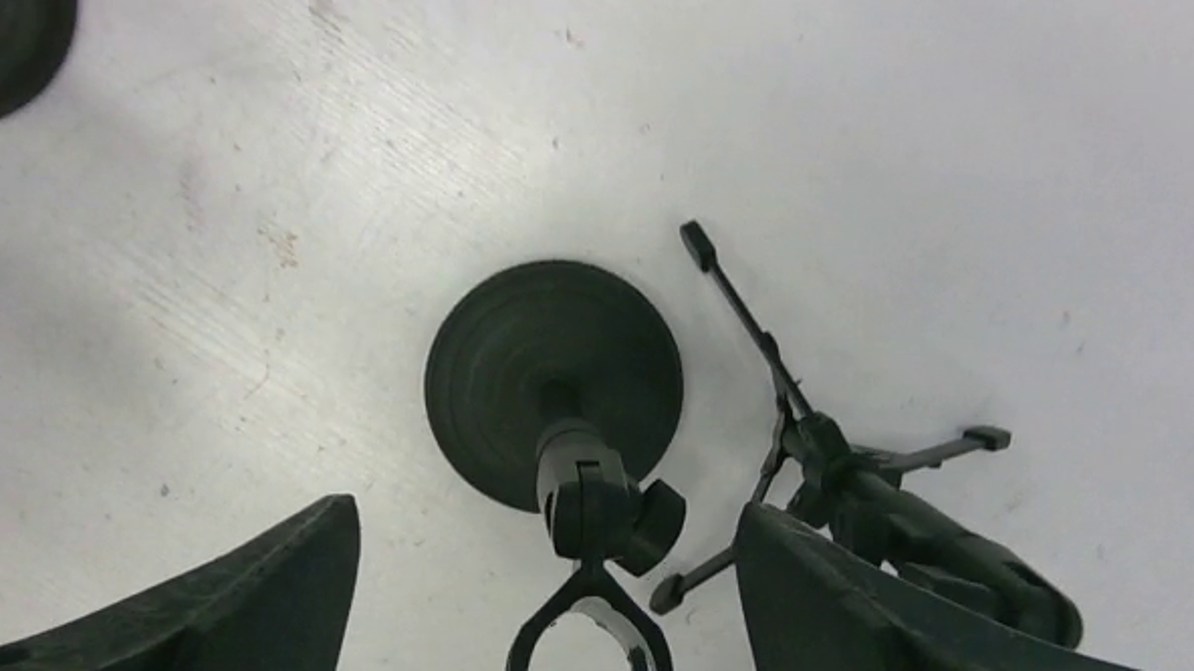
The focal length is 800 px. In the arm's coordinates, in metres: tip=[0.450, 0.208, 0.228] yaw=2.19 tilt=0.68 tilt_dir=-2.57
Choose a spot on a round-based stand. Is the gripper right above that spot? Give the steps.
Round-based stand: pixel (559, 325)
Spot straight below the gripper: (538, 371)
Gap right in the image: about 0.008 m
Gap up in the image: about 0.020 m
Image right, in the arm's axes = (cos(yaw), sin(yaw)) = (cos(2.19), sin(2.19)) = (-0.580, 0.814)
Image up, in the arm's axes = (-sin(yaw), cos(yaw)) = (-0.814, -0.580)
Move = gap right * image right + gap up * image up = 0.008 * (-0.580, 0.814) + 0.020 * (-0.814, -0.580) = (-0.021, -0.005) m
New position = tip + move = (0.450, 0.208) + (-0.021, -0.005) = (0.429, 0.203) m
Distance to move = sqrt((-0.021)^2 + (-0.005)^2) = 0.022 m
Lined up (within 0.02 m)? 0.022 >= 0.02, so no
